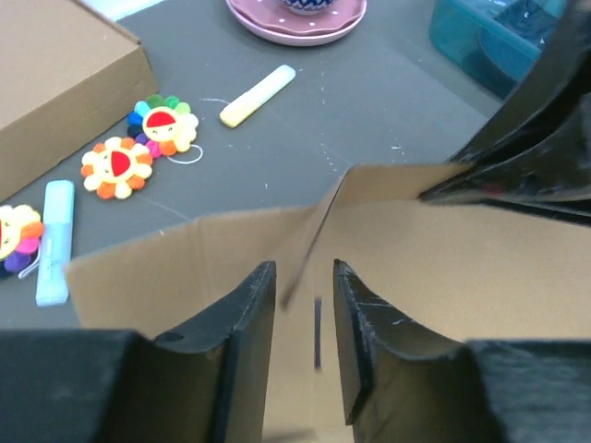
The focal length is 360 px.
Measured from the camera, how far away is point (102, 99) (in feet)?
1.21

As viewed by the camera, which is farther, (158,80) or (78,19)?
(158,80)

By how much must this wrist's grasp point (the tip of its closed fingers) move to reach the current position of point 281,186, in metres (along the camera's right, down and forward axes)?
(-0.021, -0.056, 0.232)

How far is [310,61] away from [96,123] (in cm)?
27.4

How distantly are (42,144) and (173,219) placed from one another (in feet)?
0.47

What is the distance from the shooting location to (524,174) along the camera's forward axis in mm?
119

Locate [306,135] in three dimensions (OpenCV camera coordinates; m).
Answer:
(0.007, -0.101, 0.418)

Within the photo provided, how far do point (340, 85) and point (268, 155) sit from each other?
149 mm

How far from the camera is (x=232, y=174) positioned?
38.2 cm

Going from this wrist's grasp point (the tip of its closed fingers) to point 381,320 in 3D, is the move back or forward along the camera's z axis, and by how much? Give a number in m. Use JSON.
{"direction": "back", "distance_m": 0.065}

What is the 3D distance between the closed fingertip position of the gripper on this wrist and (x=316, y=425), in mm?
196

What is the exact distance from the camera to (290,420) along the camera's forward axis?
0.28m

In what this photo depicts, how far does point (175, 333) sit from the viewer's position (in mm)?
76

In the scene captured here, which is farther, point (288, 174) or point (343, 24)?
point (343, 24)

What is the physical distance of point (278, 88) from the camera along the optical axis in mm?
440

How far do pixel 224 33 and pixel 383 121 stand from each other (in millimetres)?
249

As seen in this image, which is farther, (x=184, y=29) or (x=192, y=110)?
(x=184, y=29)

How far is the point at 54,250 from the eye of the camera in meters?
0.31

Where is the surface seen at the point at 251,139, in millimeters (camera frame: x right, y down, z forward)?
(-55, -93, 406)

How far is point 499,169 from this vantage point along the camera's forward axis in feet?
0.43

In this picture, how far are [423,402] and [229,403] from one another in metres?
0.03

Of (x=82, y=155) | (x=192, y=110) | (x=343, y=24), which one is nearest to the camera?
(x=82, y=155)

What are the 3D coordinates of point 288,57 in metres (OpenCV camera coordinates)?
(-0.016, -0.219, 0.478)

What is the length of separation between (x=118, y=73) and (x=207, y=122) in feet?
0.33

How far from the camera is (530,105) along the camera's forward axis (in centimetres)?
11.4

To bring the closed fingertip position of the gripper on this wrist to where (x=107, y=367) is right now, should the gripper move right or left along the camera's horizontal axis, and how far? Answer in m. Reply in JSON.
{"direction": "left", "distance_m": 0.018}

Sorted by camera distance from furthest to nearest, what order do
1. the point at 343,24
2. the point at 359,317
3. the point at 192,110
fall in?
the point at 343,24 → the point at 192,110 → the point at 359,317
